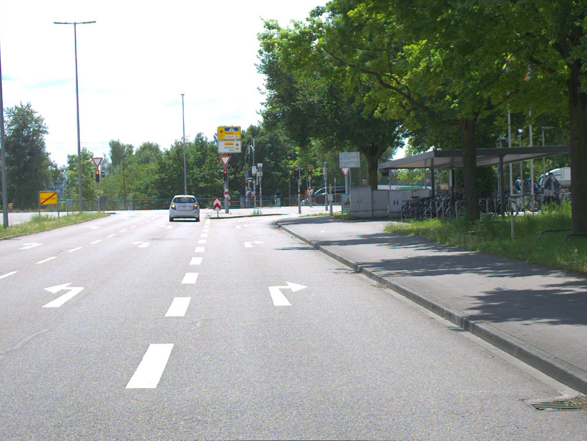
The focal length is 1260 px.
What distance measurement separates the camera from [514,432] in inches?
326

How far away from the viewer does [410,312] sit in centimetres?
1674

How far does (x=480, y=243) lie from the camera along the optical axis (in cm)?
2969

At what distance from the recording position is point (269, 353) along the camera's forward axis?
1265 cm

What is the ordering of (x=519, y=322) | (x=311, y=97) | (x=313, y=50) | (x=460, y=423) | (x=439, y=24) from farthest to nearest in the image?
(x=311, y=97), (x=313, y=50), (x=439, y=24), (x=519, y=322), (x=460, y=423)

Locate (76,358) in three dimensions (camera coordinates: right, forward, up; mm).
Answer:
(-2112, 12214, -1332)

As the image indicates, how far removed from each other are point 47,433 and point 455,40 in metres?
20.2

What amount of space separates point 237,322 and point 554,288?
5183 mm

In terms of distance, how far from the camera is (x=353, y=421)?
8.69 meters

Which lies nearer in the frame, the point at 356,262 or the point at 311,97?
the point at 356,262

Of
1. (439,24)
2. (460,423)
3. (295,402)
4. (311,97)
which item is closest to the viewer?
(460,423)

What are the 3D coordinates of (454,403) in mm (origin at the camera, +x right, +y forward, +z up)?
(1204, 9386, -1356)

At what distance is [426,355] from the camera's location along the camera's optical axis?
12167 mm

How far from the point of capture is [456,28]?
27947mm

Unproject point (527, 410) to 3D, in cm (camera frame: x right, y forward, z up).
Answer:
(170, 914, -137)

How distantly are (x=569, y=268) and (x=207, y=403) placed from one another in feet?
43.3

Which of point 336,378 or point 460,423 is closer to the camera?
point 460,423

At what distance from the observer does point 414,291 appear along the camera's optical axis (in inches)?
763

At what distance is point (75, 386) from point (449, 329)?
548 cm

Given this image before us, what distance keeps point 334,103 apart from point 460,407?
53402 millimetres

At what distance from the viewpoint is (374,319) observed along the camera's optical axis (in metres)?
15.9

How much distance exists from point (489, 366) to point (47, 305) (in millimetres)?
8627

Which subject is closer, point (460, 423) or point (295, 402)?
point (460, 423)
